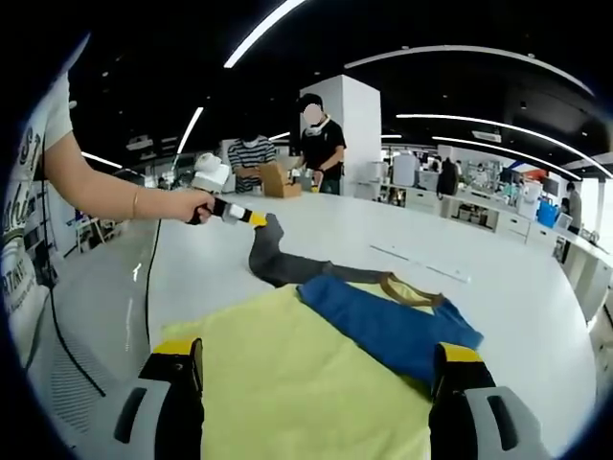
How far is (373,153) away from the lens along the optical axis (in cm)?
291.4

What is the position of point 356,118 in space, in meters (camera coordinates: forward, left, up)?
(2.519, -0.627, 1.946)

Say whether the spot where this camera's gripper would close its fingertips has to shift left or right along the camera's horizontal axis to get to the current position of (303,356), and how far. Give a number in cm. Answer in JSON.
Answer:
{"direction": "left", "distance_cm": 2.6}

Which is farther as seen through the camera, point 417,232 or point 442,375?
point 417,232

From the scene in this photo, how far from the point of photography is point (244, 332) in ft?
0.89

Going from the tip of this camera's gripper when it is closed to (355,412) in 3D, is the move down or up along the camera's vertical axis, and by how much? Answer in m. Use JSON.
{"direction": "down", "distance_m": 0.114}

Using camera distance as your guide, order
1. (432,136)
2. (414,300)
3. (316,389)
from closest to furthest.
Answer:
(316,389) < (414,300) < (432,136)

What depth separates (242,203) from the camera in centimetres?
124.9

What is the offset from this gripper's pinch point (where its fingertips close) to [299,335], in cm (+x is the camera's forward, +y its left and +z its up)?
(14.0, 3.3, -6.7)

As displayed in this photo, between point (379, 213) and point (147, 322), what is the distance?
0.97 m

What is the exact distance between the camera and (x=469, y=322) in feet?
0.85

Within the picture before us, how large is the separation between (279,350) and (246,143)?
1.58 m

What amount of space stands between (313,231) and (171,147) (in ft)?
20.39

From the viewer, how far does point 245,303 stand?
331mm

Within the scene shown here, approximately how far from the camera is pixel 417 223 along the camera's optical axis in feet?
2.58

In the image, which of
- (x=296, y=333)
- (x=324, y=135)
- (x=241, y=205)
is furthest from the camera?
(x=324, y=135)

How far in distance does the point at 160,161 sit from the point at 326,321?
21.325 feet

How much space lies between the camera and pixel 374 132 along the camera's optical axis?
2.80 metres

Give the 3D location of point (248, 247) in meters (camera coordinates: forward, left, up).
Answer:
(0.567, 0.191, 0.004)

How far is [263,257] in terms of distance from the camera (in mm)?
454

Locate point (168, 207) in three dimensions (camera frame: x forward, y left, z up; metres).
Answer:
(0.277, 0.252, 0.072)

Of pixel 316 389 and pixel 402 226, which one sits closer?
pixel 316 389

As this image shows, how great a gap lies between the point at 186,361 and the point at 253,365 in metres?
0.18

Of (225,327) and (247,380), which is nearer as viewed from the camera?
(247,380)

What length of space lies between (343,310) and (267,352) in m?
0.14

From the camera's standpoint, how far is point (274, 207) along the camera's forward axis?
107.3 cm

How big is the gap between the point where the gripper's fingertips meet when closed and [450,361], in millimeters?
79
